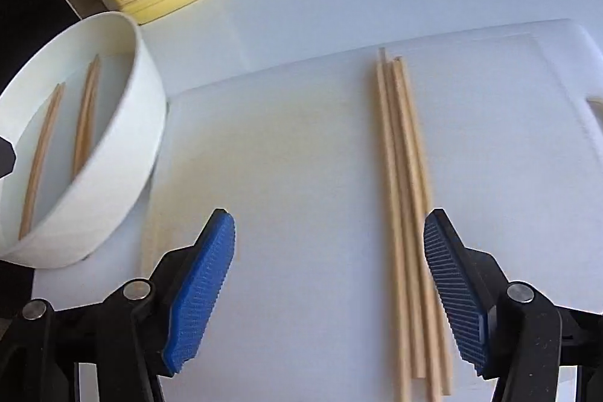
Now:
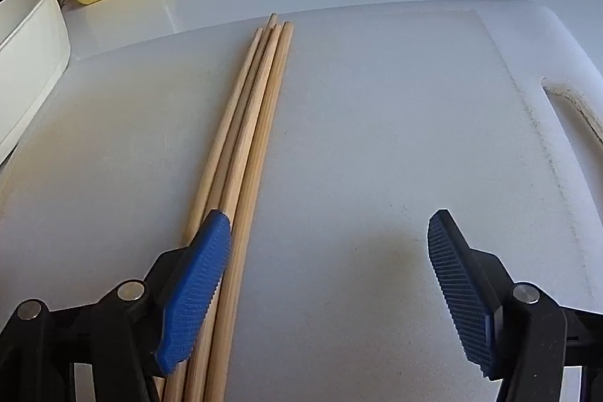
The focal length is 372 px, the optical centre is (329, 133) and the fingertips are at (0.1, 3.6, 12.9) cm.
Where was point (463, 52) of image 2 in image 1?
[532, 75]
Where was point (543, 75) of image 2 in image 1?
[586, 91]
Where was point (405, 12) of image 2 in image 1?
[480, 38]
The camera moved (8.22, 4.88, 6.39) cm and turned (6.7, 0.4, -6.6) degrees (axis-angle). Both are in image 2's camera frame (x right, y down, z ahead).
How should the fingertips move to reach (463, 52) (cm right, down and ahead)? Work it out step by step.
Same point in image 1: (532, 75)
Lens distortion: noticeable, but triangulation still works here
With the camera's turn undone = (532, 75) rotated by (-6.7, -0.4, 6.6) degrees = (530, 142)
Shift in y = 142 − 52 = 90 px
Pixels from centre = 142 − 133 = 9 px
Depth = (focal length × move down − pixels from centre × move ahead) / shift = (372 × 4.88 − 9 × 6.39) / 90 = (1815.36 − 57.51) / 90 = 1757.85 / 90 = 19.5 cm
Right of the camera ≈ 7.6 cm
Down from the camera ≈ -4.5 cm
From the fingertips = (right, down, depth) − fingertips = (7.6, -4.5, 19.5) − (0.1, 3.6, 12.9) = (7.5, -8.1, 6.6) cm
Would closing now pinch that exact spot? no
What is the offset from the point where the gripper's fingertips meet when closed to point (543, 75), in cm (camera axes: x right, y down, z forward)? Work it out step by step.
Same point in image 1: (586, 91)
Lens distortion: noticeable, but triangulation still works here
With the camera's turn undone = (586, 91) rotated by (-6.7, -0.4, 6.6) degrees = (582, 164)
Shift in y = 164 − 75 = 89 px
Pixels from centre = 164 − 133 = 31 px
Depth = (focal length × move down − pixels from centre × move ahead) / shift = (372 × 4.88 − 31 × 6.39) / 89 = (1815.36 − 198.09) / 89 = 1617.27 / 89 = 18.2 cm
Right of the camera ≈ 12.0 cm
Down from the camera ≈ -3.2 cm
From the fingertips = (right, down, depth) − fingertips = (12.0, -3.2, 18.2) − (0.1, 3.6, 12.9) = (11.9, -6.8, 5.3) cm
Would closing now pinch that exact spot? no
